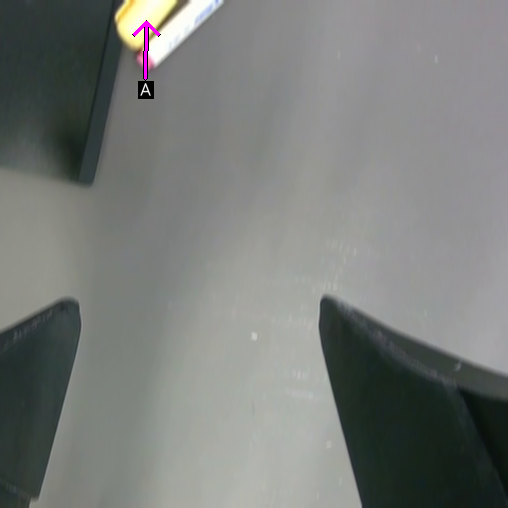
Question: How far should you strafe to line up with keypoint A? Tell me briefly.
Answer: Close to 3.1 cm left.

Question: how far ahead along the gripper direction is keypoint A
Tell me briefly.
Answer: About 17.8 cm, forward only.

